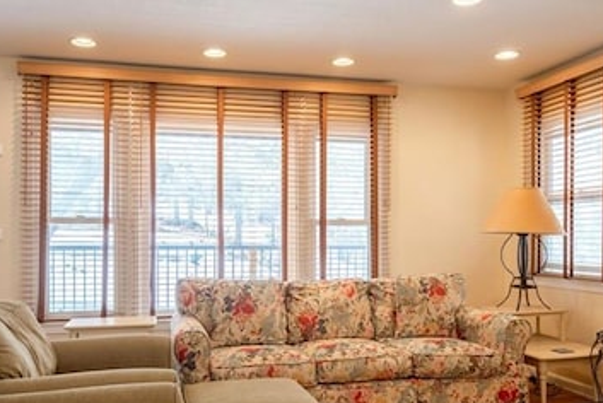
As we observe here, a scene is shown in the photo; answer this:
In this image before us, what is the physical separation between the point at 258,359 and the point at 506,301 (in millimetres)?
2401

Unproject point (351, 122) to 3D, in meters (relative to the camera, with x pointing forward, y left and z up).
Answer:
(4.74, -0.39, 0.61)

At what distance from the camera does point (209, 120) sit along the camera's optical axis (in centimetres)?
452

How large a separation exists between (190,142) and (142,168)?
0.39 m

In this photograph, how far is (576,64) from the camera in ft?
13.8

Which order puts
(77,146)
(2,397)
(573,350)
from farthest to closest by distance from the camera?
(77,146), (573,350), (2,397)

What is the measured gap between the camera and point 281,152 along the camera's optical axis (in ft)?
15.2

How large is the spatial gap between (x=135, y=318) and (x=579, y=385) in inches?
123

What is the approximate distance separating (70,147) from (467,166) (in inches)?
120

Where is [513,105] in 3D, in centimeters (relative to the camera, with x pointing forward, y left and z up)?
(499, -175, 79)

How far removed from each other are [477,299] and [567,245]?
3.09 feet

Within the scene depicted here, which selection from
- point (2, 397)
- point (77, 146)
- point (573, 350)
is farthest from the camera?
point (77, 146)

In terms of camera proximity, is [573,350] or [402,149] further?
[402,149]

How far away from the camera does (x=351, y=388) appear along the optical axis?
330 centimetres

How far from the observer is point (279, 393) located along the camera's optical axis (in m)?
2.62

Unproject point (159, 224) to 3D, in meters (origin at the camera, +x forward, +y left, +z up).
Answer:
(4.41, 1.03, -0.18)

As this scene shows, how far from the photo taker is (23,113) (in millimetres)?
4240

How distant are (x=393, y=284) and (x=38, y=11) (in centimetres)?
266

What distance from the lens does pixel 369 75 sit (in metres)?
4.69

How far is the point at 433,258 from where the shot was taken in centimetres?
485

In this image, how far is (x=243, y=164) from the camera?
4554mm

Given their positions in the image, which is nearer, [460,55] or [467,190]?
[460,55]

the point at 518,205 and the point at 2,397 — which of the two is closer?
the point at 2,397
